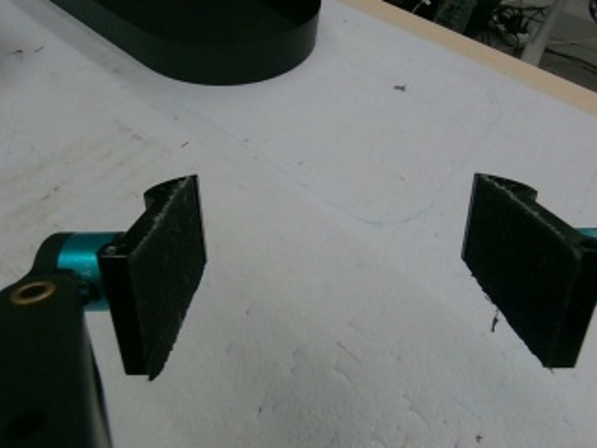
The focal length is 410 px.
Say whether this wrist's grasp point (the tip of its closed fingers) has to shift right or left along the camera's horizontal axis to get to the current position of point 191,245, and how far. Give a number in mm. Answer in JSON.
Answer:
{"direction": "left", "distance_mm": 37}

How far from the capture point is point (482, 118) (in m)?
0.281

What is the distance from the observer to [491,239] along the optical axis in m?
0.101

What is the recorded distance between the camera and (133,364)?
7.7 cm

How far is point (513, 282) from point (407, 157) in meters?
0.169

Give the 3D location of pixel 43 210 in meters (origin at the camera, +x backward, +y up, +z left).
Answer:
(-0.208, 0.007, 0.131)

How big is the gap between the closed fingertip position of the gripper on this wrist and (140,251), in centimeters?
5.4

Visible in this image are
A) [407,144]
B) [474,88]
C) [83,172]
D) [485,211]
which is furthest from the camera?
[474,88]

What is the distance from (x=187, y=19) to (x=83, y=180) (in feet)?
0.607

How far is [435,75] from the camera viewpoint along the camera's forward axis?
30.9cm

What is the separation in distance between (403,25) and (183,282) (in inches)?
13.60

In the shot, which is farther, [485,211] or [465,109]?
[465,109]

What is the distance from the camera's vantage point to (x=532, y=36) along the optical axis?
149.2cm

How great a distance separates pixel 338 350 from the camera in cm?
17.4

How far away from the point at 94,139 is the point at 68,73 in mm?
75

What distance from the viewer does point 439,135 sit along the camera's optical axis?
267 mm

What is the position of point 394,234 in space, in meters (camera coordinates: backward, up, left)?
(-0.214, -0.005, -0.051)

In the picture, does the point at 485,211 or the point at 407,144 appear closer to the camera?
the point at 485,211

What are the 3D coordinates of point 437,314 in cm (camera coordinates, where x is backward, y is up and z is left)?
(-18.7, -4.2, -6.5)

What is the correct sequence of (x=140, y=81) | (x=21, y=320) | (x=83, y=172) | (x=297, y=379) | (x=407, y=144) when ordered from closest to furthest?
(x=21, y=320) → (x=297, y=379) → (x=83, y=172) → (x=407, y=144) → (x=140, y=81)

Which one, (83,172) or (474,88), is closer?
(83,172)

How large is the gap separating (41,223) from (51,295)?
0.532ft

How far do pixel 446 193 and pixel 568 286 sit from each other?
16.6 cm

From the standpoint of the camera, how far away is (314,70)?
30.2 cm

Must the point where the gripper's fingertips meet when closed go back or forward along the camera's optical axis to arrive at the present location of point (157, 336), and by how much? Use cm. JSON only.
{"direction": "back", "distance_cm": 3.1}

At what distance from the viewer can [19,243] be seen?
19.5 cm

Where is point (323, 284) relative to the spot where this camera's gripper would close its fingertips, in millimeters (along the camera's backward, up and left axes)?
(-81, -22, -2)
